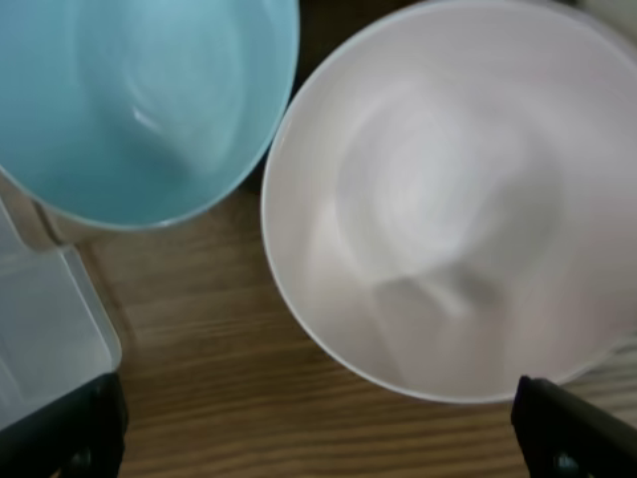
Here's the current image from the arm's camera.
<question>Tell me how to nudge the arm so it's aiming right at the light blue bowl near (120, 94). I need it in m.</question>
<answer>Needs 0.089 m to the left and 0.051 m up to point at the light blue bowl.</answer>
<question>How far forward is the light blue bowl, measured from the fingertips along where the gripper points in m?</question>
<answer>The light blue bowl is 0.115 m ahead.</answer>
